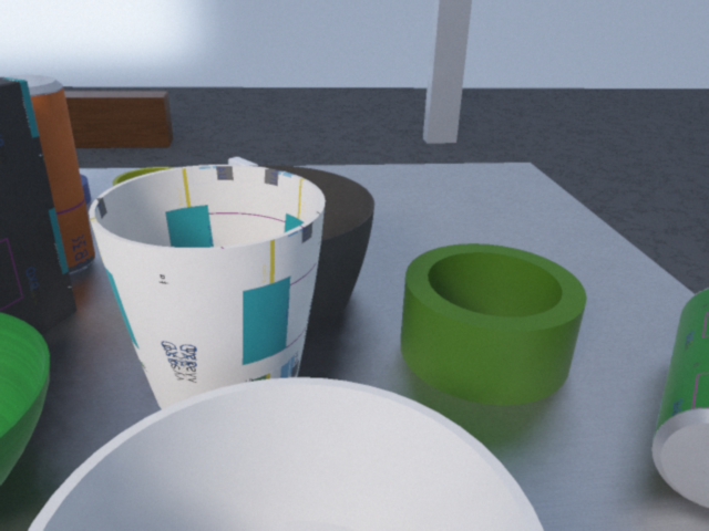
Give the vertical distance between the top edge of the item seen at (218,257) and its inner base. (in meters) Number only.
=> 0.113
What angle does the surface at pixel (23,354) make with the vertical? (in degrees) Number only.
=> 22
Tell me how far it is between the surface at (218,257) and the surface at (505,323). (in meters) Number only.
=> 0.160
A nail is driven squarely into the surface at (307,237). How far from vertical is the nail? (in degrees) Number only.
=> 85
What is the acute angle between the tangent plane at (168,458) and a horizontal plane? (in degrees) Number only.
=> 77
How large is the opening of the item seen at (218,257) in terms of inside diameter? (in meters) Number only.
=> 0.091
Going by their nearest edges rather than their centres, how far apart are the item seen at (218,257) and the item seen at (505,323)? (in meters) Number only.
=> 0.067
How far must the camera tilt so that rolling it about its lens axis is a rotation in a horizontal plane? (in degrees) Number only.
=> 62
